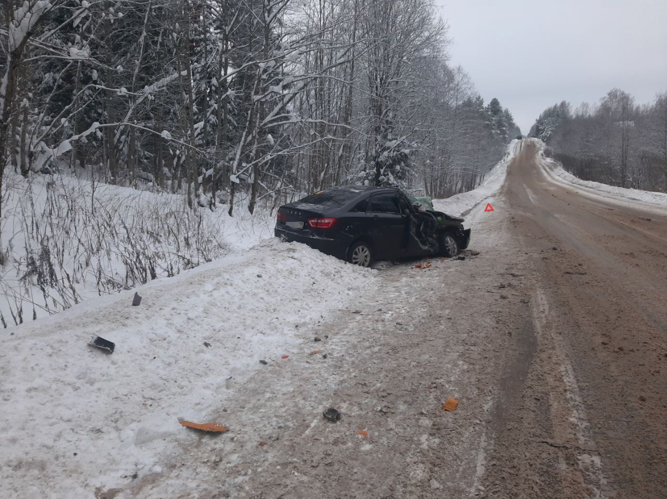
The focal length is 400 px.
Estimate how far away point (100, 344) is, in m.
3.746
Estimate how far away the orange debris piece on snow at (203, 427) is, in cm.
316.4
